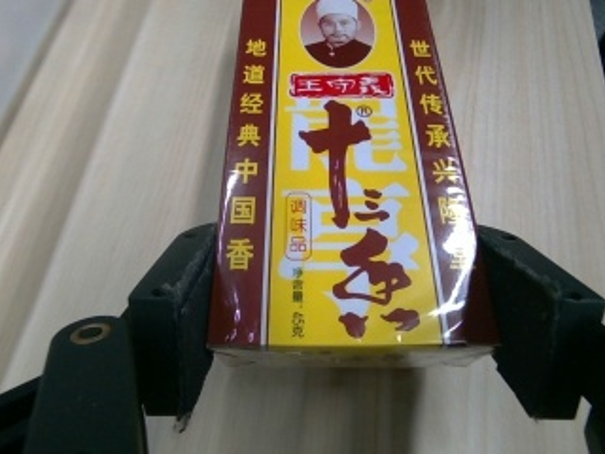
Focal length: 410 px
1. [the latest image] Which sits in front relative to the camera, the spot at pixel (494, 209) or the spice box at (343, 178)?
The spice box at (343, 178).
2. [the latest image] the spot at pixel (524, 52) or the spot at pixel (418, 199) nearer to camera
The spot at pixel (418, 199).
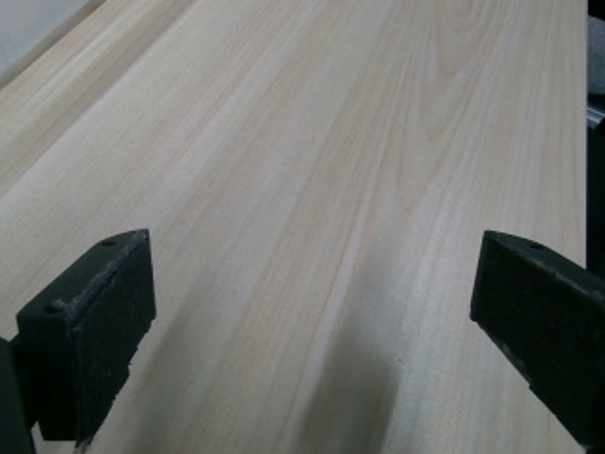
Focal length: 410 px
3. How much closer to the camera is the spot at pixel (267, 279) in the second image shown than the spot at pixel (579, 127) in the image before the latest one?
2.7 cm.
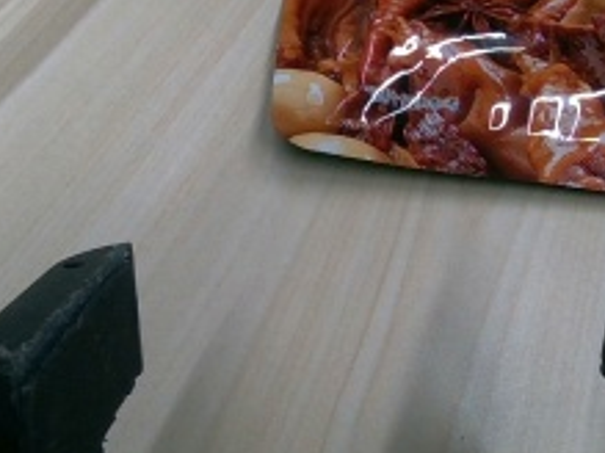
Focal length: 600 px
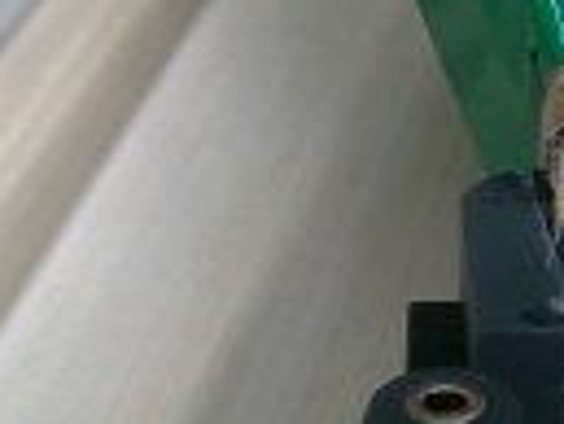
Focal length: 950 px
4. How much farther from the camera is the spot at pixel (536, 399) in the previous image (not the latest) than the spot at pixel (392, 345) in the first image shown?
5.7 cm.
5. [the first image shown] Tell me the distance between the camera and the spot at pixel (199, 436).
11.1 cm.
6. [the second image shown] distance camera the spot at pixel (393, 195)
15.4 cm.
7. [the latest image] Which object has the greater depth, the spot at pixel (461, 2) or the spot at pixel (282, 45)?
The spot at pixel (282, 45).
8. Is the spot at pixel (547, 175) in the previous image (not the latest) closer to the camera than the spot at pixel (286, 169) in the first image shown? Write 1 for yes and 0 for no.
0
